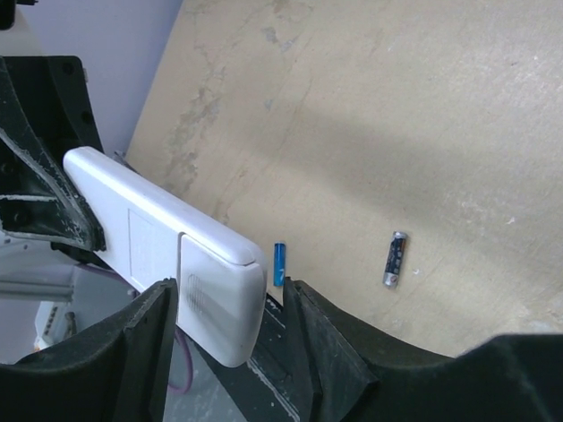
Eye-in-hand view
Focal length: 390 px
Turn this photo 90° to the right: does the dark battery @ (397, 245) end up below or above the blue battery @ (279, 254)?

below

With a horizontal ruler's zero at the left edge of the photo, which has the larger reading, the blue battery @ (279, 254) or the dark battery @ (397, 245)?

the dark battery

